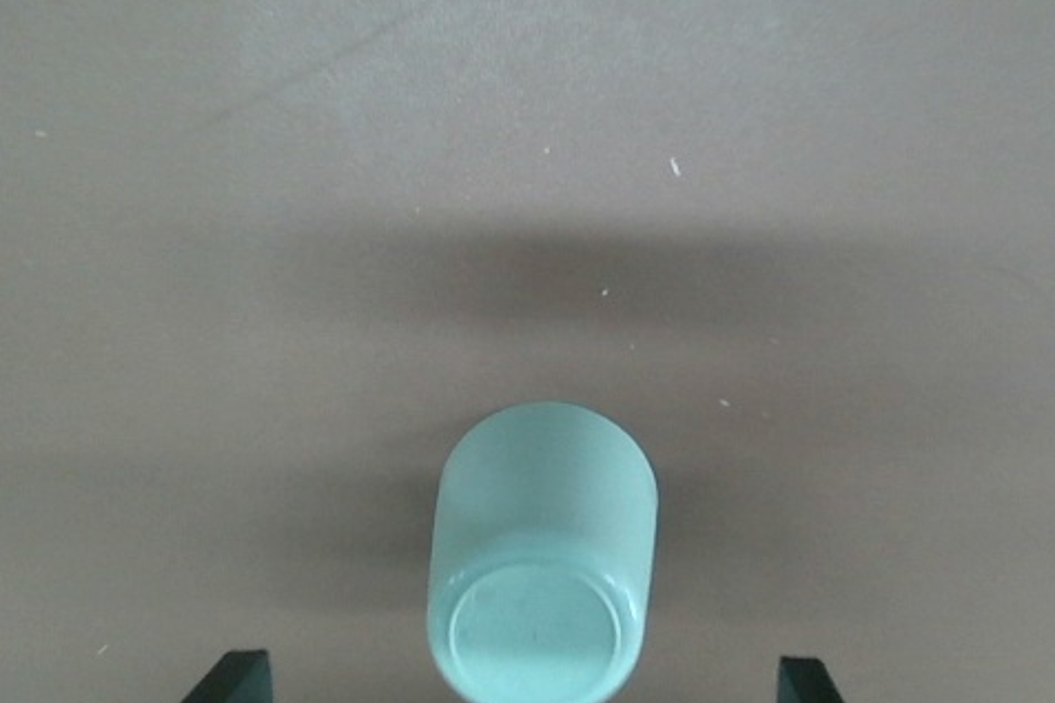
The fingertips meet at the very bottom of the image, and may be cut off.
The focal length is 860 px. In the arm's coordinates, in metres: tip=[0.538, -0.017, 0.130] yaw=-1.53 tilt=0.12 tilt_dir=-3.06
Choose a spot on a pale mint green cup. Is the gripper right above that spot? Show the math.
Pale mint green cup: at (548, 495)
Going straight down, the gripper lands at: (543, 558)
Error right in the image ≈ 0.000 m
Error up in the image ≈ 0.005 m
Image right, in the arm's axes = (cos(yaw), sin(yaw)) = (cos(-1.53), sin(-1.53)) = (0.041, -0.999)
Image up, in the arm's axes = (-sin(yaw), cos(yaw)) = (0.999, 0.041)
Move = error right * image right + error up * image up = 0.000 * (0.041, -0.999) + 0.005 * (0.999, 0.041) = (0.005, 0.000) m
New position = tip + move = (0.538, -0.017) + (0.005, 0.000) = (0.543, -0.017) m
Length of the move = sqrt(0.005^2 + 0.000^2) = 0.005 m
Lined up (within 0.02 m)? 0.005 < 0.02, so yes
